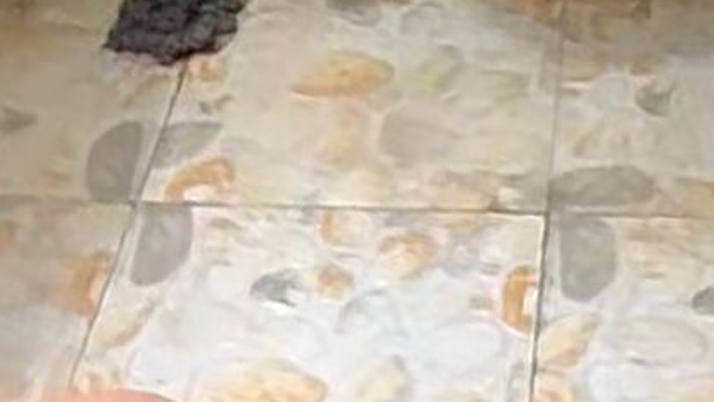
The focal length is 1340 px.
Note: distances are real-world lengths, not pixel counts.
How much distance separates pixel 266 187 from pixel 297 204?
0.03 metres

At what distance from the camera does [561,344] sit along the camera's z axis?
0.88 metres

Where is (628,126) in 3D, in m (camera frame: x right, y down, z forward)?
(0.211, -0.057, 1.026)

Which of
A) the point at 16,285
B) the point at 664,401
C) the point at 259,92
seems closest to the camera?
the point at 664,401

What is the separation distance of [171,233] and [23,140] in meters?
0.17

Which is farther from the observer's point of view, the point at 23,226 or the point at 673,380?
the point at 23,226

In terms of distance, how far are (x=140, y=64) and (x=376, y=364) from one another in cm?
37.2

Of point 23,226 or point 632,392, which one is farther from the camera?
point 23,226

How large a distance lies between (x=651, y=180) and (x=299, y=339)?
279 millimetres

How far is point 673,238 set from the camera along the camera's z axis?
93.2cm

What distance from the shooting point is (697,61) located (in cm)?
105.8

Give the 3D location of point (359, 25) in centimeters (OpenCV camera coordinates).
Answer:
(0.2, -14.8, 113.3)

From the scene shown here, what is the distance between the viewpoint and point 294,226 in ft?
3.25

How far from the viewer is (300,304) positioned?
3.079ft

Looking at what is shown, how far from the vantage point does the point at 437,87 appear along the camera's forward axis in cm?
107.3

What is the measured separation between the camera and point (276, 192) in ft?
3.32

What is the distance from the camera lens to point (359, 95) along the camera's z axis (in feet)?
3.50

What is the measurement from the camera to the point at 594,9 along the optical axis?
1.11m

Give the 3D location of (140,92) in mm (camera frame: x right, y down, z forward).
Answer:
(-171, -87, 1096)

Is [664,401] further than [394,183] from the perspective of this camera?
No

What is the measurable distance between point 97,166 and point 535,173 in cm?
33.4

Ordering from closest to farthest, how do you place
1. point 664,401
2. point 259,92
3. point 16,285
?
point 664,401
point 16,285
point 259,92

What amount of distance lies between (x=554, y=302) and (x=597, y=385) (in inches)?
3.09
